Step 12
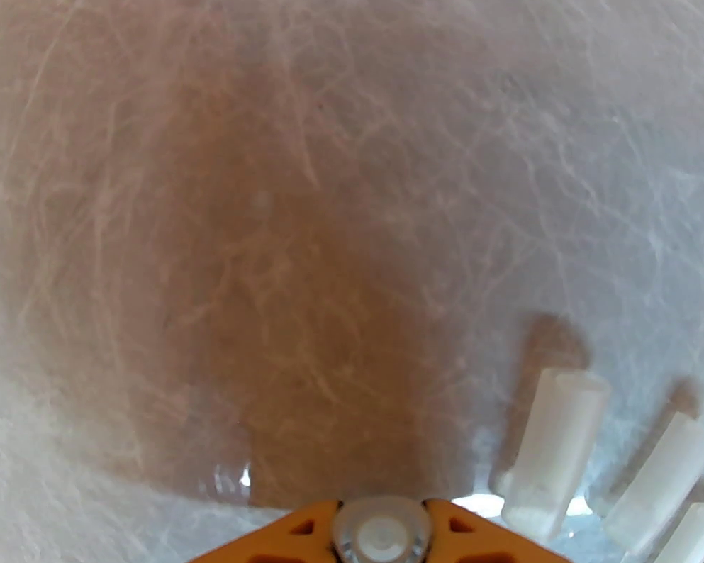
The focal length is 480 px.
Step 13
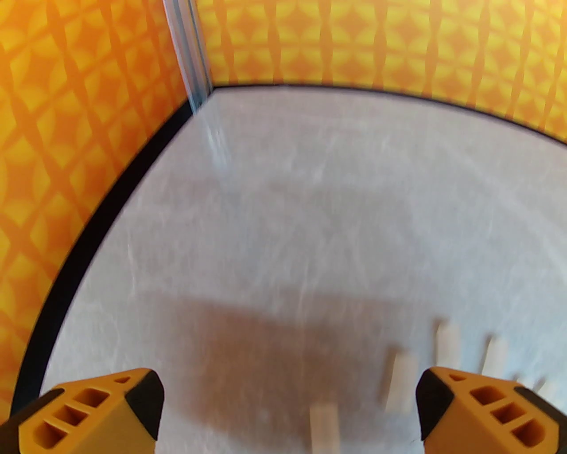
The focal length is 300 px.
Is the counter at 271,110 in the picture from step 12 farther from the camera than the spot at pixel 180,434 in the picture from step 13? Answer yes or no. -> no
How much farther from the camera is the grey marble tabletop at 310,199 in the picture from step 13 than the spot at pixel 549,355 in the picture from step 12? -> 155 millimetres
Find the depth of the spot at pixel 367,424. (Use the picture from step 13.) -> about 140 millimetres
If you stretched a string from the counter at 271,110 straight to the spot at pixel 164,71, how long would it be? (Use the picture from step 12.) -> about 24 millimetres
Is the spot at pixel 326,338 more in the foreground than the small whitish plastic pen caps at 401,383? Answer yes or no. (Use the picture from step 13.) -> no
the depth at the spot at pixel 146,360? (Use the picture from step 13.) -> about 174 millimetres
